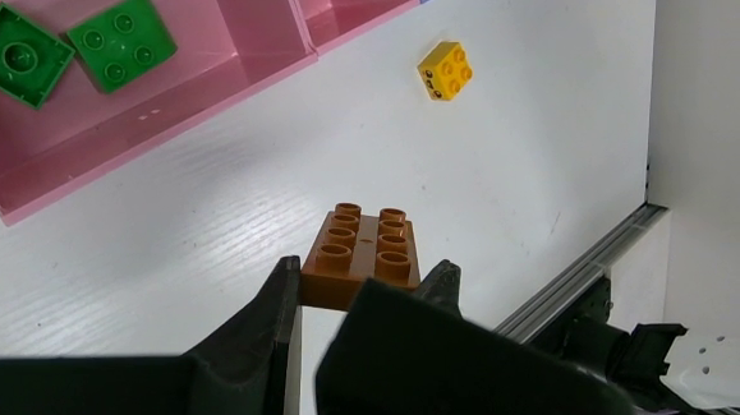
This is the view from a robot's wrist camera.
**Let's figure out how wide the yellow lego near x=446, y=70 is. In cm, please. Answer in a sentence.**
That'd be about 3.9cm.

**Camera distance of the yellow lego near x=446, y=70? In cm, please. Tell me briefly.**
Estimated at 37.0cm.

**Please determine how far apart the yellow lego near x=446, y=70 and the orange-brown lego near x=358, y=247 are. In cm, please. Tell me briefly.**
approx 25.5cm

